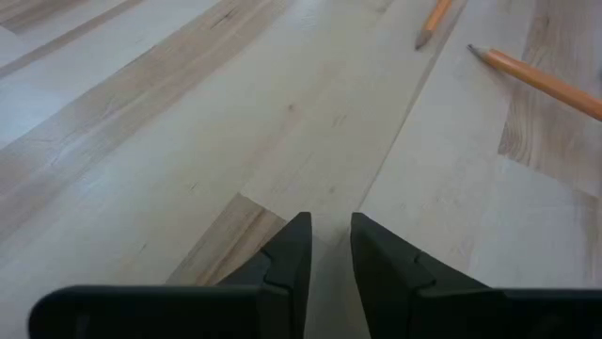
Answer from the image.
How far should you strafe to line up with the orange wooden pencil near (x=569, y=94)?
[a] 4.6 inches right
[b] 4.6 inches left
[a]
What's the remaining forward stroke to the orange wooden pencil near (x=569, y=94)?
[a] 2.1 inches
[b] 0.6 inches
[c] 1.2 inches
[a]
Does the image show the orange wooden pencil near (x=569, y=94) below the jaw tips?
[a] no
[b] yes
[a]
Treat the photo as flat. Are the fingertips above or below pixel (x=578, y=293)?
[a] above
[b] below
[a]
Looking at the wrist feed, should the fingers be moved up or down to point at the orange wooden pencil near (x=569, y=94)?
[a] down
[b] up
[b]
